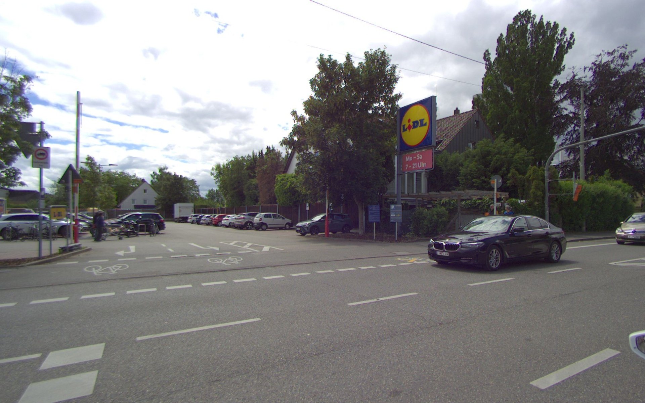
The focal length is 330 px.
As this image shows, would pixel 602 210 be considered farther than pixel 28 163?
Yes

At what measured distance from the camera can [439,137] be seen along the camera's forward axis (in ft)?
109

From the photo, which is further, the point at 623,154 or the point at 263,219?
the point at 623,154

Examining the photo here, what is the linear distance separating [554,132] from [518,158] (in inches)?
903

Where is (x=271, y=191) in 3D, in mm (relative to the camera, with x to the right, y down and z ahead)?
(-6388, -1453, 39632)

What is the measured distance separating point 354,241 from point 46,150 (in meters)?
11.6

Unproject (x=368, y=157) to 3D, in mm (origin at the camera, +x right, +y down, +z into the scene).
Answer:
(2851, -2935, 21611)

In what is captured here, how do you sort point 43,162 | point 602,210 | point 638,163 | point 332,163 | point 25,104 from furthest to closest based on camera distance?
point 638,163, point 602,210, point 332,163, point 43,162, point 25,104

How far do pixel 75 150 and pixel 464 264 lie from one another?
50.0 ft

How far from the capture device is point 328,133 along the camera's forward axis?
17.0 meters

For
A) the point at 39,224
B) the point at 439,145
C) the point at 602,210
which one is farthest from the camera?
the point at 439,145

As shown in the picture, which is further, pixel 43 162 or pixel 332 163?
pixel 332 163

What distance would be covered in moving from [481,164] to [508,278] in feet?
61.9

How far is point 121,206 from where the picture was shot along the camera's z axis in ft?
259

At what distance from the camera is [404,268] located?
8691 mm

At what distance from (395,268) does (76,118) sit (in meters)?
13.9

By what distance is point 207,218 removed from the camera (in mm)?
45049

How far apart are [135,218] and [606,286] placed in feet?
84.5

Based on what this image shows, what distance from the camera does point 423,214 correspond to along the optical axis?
19218 millimetres

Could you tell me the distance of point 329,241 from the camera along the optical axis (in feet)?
50.3

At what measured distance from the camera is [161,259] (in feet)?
32.7

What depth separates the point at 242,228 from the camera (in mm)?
29814

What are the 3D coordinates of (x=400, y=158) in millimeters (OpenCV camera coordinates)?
(4382, -2551, 19141)
